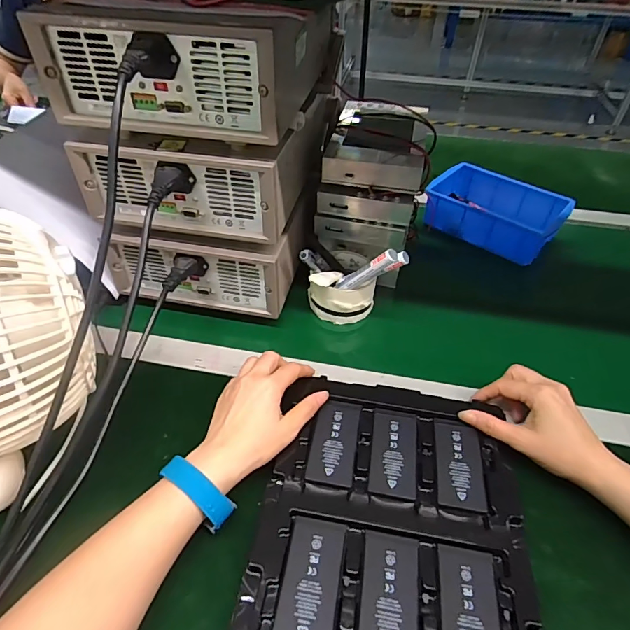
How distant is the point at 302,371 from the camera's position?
0.427 m

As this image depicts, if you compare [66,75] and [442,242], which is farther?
[442,242]

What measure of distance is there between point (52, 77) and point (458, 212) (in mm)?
528

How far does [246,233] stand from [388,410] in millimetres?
237

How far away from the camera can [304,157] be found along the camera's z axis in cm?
52.1

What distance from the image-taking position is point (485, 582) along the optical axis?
0.322 m

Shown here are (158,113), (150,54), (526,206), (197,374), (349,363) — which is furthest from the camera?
(526,206)

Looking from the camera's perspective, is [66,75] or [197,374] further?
[197,374]

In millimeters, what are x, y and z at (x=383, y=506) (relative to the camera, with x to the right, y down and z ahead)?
(60, 167, 366)

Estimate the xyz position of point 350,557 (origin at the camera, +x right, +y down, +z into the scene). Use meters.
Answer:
(0.028, 0.193, 0.333)

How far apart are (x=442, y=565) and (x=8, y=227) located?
16.94 inches

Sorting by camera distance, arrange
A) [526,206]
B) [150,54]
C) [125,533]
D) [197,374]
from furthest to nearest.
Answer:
[526,206]
[197,374]
[150,54]
[125,533]

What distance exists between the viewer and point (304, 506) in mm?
361

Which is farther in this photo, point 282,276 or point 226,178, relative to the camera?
point 282,276

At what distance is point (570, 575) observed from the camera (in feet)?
1.108

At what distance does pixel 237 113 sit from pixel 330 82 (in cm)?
21.0

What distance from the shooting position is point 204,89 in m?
0.355

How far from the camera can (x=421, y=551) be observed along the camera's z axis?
338 mm

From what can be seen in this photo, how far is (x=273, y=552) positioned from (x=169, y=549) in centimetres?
7.9

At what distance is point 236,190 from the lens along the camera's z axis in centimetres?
41.6

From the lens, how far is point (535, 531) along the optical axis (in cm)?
35.8

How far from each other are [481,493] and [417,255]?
1.521 ft

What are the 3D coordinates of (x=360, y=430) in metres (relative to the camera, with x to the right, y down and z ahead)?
(0.045, 0.114, 0.411)
